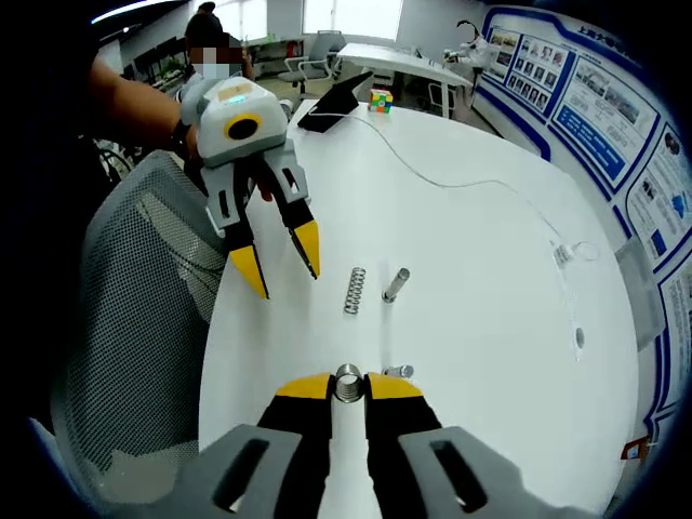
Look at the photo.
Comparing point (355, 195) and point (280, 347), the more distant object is point (355, 195).
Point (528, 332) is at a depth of 24.6 cm.
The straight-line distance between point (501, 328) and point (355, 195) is 28.7 cm.
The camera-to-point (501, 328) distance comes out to 24.8 cm.
